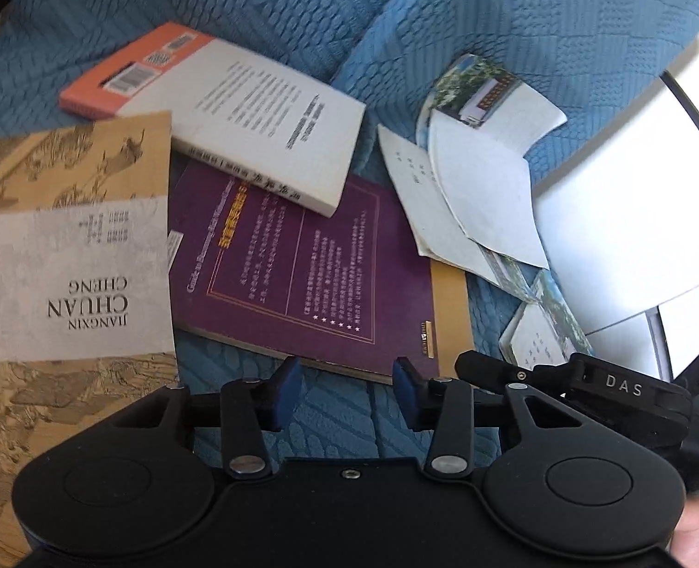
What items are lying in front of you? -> Books, booklets and loose cards
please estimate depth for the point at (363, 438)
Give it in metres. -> 0.170
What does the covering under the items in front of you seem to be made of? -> It seems to be made of quilted fabric.
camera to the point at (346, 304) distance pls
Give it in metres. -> 0.192
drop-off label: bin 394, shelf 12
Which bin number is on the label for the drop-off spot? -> The label says bin 394.
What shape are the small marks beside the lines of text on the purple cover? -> Stars
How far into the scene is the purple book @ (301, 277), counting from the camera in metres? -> 0.186
